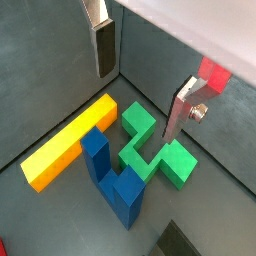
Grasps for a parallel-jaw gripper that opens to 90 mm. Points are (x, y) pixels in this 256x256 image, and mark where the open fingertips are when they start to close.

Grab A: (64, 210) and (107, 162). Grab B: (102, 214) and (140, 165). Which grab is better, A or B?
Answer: B

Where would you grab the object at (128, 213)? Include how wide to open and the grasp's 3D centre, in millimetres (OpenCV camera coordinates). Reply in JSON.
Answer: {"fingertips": [[102, 205], [132, 164]], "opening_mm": 62, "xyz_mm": [-9, 59, 225]}

